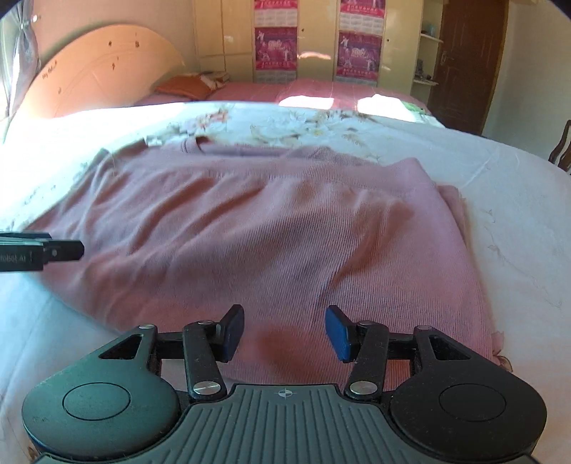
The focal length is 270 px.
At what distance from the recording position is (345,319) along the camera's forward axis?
0.109m

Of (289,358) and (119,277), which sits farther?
(119,277)

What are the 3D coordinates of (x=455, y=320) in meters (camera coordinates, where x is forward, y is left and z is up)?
(0.160, -0.123, -0.054)

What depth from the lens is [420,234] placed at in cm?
21.9

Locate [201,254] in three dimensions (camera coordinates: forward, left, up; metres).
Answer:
(0.187, 0.061, -0.006)

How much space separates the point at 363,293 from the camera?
18.2 cm

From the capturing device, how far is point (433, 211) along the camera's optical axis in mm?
239

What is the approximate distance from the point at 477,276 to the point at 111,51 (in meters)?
1.902

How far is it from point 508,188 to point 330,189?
292 millimetres

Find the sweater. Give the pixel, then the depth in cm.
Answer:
(268, 221), 21.1 cm

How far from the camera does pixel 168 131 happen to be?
40.1cm

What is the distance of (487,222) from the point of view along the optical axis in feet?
0.784

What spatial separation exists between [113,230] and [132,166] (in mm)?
137

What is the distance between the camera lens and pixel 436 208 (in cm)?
24.2

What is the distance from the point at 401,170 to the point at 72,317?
1.227 ft

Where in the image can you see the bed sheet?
(518, 214)

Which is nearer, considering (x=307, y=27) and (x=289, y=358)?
(x=289, y=358)

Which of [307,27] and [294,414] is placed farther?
[307,27]

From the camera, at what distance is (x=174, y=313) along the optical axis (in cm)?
16.8
